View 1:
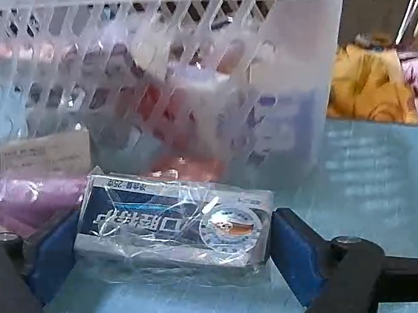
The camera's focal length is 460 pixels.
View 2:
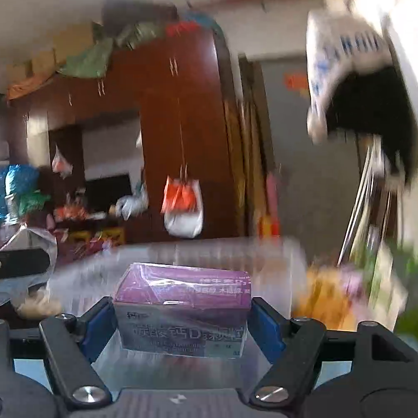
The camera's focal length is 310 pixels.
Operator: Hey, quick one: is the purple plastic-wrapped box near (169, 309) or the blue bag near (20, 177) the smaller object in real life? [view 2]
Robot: purple plastic-wrapped box
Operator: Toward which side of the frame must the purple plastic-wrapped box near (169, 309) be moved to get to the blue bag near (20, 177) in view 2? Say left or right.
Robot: left
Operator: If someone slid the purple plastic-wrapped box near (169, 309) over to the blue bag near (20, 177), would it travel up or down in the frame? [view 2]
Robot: up
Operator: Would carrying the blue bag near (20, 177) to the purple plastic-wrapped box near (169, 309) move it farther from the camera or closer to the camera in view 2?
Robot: closer
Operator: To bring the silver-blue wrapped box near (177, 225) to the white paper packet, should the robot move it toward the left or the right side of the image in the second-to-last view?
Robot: left
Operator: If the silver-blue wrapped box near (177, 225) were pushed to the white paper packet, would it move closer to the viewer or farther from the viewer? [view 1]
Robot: farther
